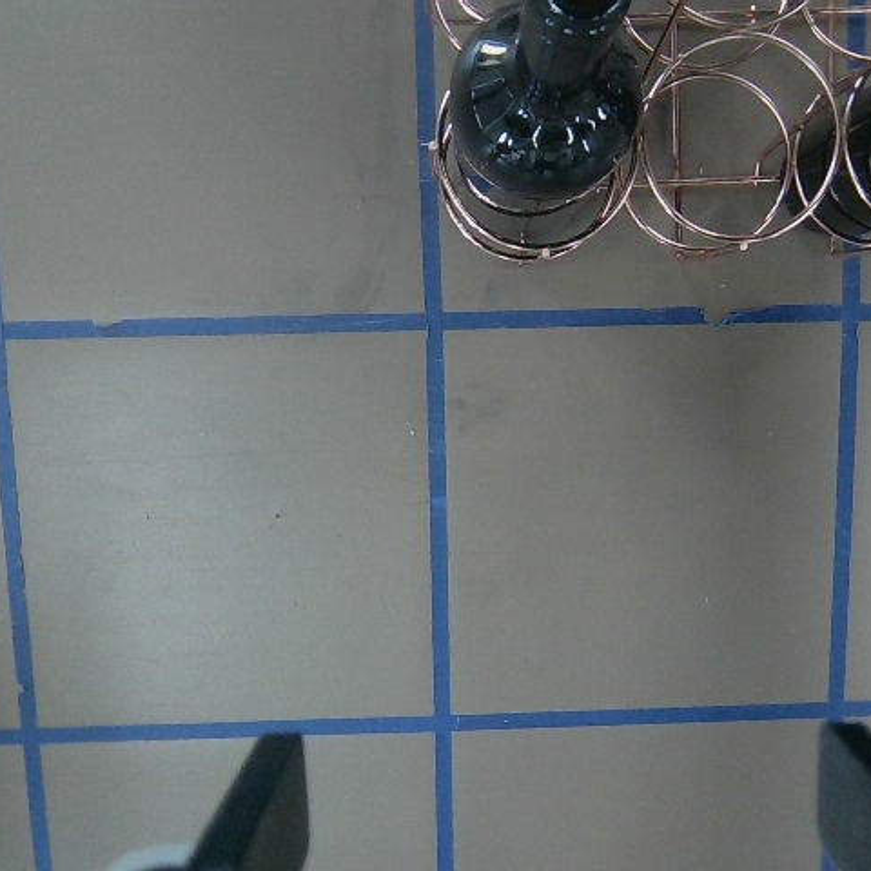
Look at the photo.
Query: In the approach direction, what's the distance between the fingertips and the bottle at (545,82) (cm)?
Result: Looking down the gripper's axis, the fingertips are behind the bottle at (545,82) by 12.1 centimeters.
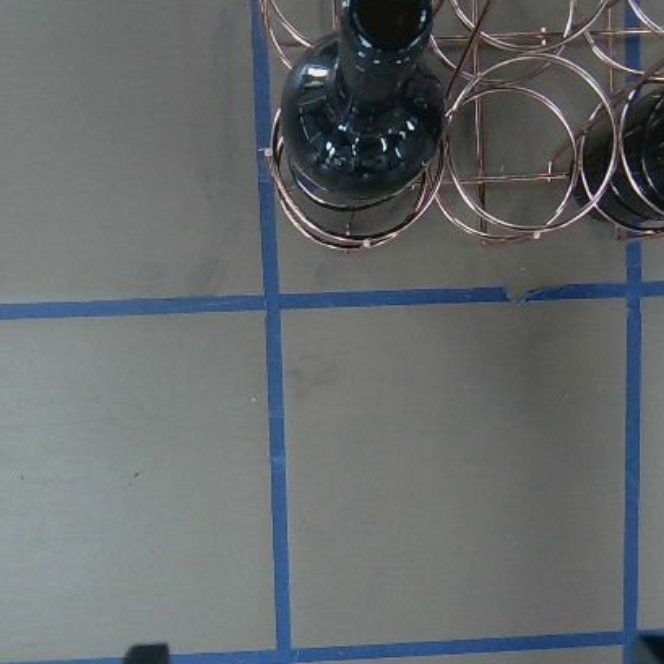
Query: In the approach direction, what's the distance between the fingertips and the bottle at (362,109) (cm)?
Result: Looking down the gripper's axis, the fingertips are behind the bottle at (362,109) by 14.3 centimeters.
